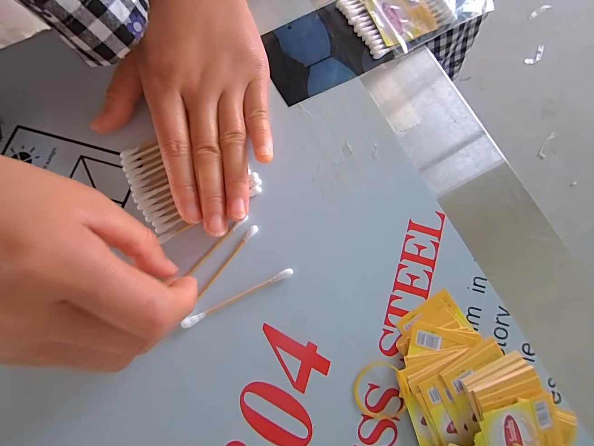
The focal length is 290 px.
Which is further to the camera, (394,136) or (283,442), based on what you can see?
(394,136)

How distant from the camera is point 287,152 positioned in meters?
0.197

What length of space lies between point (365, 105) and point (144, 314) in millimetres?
186

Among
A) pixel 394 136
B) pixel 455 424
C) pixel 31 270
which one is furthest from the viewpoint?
pixel 394 136

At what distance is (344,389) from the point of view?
17.0cm

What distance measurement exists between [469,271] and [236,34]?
20.9 cm

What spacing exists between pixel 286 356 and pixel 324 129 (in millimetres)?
150

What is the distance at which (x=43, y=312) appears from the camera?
10.1cm

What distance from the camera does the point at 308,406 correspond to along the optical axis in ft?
0.549

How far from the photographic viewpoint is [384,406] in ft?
0.554

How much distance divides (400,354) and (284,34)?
0.231 m

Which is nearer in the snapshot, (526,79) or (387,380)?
(387,380)

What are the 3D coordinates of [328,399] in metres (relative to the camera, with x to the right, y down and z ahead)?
(0.018, 0.102, 0.168)

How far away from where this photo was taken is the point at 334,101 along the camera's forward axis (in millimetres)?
205

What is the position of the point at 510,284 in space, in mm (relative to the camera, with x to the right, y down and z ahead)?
(136, 39, 185)

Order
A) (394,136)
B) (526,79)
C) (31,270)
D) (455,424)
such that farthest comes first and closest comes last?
(526,79) → (394,136) → (455,424) → (31,270)

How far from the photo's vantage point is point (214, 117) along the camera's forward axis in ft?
0.584

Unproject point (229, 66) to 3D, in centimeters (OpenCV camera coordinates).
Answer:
(-4.1, -9.6, 17.8)

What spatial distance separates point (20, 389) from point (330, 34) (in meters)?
0.302

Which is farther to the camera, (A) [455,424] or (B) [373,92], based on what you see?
(B) [373,92]

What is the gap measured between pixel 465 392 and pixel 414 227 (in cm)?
9.7

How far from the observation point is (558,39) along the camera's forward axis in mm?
734

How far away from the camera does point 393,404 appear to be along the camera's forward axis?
0.169 m
